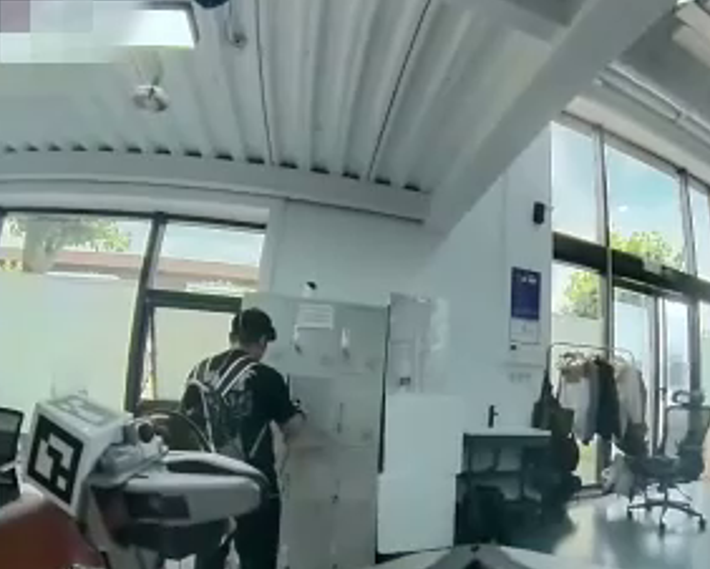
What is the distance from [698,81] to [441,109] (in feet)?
15.317

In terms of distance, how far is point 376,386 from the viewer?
2396 millimetres

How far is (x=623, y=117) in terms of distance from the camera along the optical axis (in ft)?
13.132

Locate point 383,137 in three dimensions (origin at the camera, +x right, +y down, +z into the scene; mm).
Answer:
(163, -996, 2610)

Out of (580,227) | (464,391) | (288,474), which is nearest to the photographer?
(288,474)

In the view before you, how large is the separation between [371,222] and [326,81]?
1.239 m

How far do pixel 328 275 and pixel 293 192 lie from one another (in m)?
0.701

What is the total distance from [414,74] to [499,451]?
8.805 ft

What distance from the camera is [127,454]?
10.87 inches

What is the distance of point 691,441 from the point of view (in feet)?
7.363

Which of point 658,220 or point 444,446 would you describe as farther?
point 658,220

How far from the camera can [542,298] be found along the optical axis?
3.181 meters

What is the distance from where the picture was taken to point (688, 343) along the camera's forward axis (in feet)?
12.089

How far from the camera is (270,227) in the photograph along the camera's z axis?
310.4 centimetres

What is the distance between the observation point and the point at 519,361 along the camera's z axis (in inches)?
117.81

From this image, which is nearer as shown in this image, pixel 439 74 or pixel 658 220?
pixel 439 74

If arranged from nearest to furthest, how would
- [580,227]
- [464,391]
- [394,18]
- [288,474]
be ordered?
[394,18] < [288,474] < [464,391] < [580,227]

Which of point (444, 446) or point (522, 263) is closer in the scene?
point (444, 446)

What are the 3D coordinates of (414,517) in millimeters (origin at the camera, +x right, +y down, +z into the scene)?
(311, 1482, 2144)

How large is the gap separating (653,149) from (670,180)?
1.910 ft

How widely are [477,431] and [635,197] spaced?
397.9 centimetres

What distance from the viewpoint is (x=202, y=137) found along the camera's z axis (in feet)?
9.379

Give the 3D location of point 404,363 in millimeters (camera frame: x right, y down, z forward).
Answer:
(309, 514, 2465)
